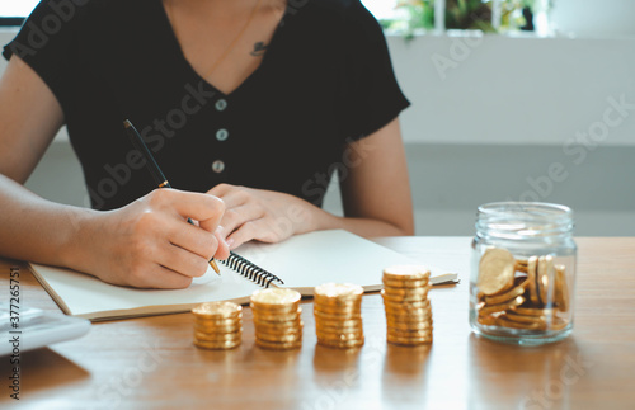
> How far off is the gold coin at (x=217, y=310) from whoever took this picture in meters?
0.65 metres.
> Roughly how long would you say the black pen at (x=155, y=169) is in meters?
0.14 metres.
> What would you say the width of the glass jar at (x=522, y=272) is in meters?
0.06 metres.
